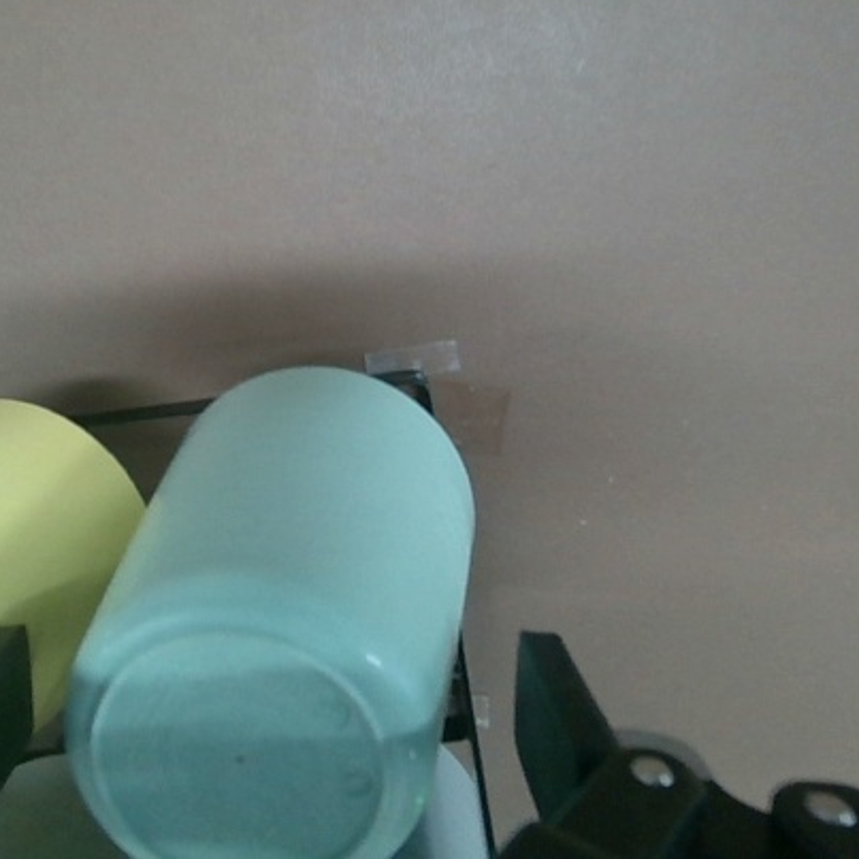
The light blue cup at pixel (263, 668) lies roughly 43 mm from the fingertips.
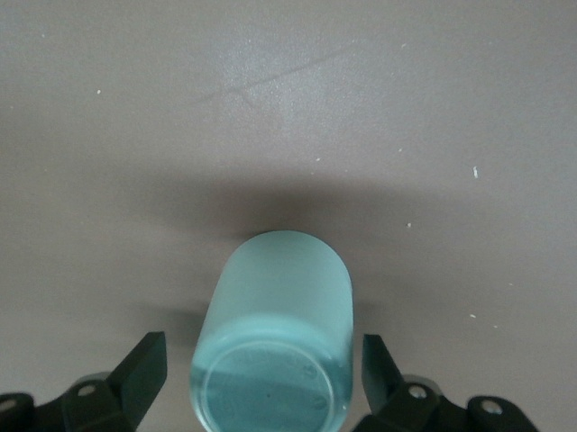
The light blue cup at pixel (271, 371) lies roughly 54 mm from the fingertips.
